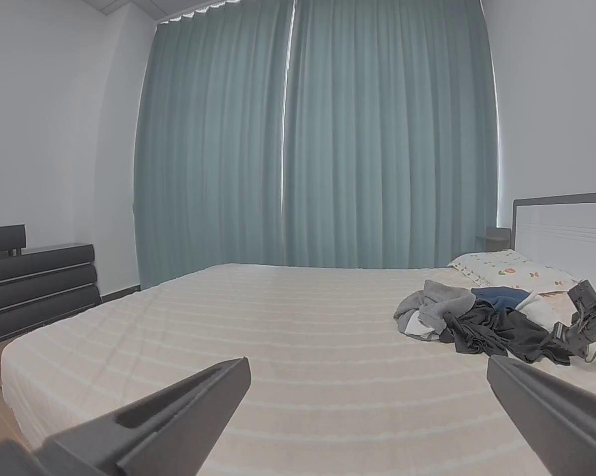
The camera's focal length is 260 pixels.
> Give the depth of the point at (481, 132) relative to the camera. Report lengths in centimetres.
158.3 centimetres
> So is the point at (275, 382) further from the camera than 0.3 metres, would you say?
yes
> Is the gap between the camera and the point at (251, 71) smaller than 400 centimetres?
yes
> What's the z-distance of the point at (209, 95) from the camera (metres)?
2.211 metres
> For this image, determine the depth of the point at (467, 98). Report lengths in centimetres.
157.8 centimetres
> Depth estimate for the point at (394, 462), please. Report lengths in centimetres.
27.9 centimetres
